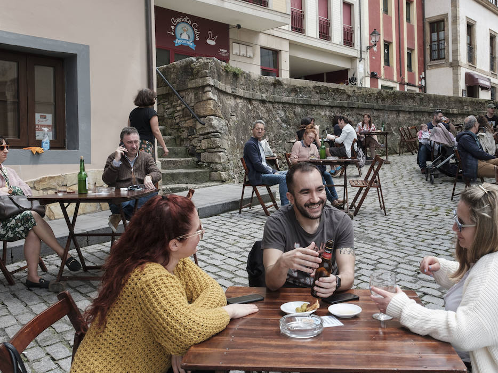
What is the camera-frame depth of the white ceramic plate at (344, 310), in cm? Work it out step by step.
Edge pixels: (328, 310), (361, 310)
True size parallel to the image plane: about 14.1 cm
Apparent size = 361 - 328 = 33 px
Focal length: about 500 px
Distance from the camera = focal length * true size / apparent size = 500 * 14.1 / 33 = 213.6 cm
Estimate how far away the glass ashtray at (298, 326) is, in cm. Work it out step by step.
Edge pixels: (279, 326), (323, 326)
True size parallel to the image plane: about 16.6 cm
Apparent size = 323 - 279 = 44 px
Distance from the camera = focal length * true size / apparent size = 500 * 16.6 / 44 = 188.6 cm
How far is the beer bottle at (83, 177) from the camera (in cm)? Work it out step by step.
Edge pixels: (82, 156), (82, 193)
True size parallel to the image plane: about 38.7 cm
Apparent size = 193 - 156 = 37 px
Distance from the camera = focal length * true size / apparent size = 500 * 38.7 / 37 = 523.0 cm
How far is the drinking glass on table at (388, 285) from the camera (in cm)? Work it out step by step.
Edge pixels: (380, 269), (384, 321)
True size parallel to the image plane: about 21.6 cm
Apparent size = sqrt((384 - 380)^2 + (321 - 269)^2) = 52 px
Distance from the camera = focal length * true size / apparent size = 500 * 21.6 / 52 = 207.7 cm
